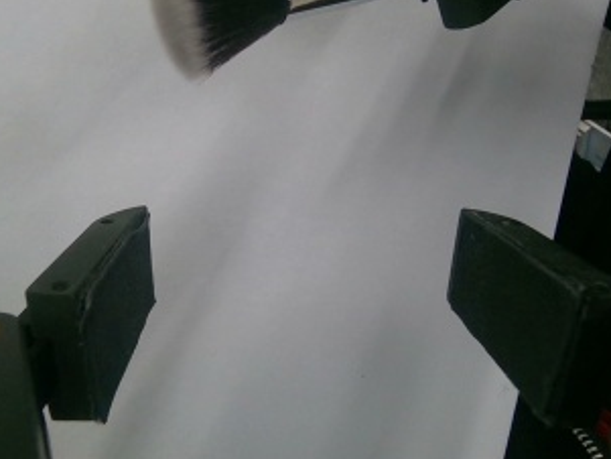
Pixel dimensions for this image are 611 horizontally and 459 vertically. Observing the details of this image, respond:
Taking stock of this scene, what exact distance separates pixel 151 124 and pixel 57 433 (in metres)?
0.123

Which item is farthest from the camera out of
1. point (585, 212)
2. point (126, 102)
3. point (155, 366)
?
point (585, 212)

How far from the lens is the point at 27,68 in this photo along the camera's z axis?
172mm

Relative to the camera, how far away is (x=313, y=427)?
167mm

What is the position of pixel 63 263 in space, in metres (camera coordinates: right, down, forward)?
(-0.043, 0.006, 0.074)

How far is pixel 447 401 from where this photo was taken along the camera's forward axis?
0.190 meters

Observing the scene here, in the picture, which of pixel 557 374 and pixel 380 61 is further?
pixel 380 61

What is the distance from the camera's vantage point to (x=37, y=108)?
0.168m

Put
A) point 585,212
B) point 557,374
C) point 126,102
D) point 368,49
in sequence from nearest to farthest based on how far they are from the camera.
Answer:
point 557,374 → point 126,102 → point 368,49 → point 585,212

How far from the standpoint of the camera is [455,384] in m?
0.194

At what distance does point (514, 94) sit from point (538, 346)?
0.224 metres

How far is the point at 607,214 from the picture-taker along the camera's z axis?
256mm

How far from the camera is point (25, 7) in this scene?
180 mm

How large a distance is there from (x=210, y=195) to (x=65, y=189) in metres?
0.057

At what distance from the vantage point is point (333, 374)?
0.579 feet

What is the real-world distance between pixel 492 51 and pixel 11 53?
24.9cm

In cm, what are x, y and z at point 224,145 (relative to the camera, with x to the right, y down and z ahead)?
(-3.6, -3.7, 19.2)

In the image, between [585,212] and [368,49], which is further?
[585,212]

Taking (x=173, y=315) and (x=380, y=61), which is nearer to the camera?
(x=173, y=315)

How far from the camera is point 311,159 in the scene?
8.04 inches

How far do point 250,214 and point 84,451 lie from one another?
106mm

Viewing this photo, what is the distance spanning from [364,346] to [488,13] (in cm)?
12.8

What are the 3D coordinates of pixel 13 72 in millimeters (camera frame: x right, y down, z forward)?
(-121, -65, 169)
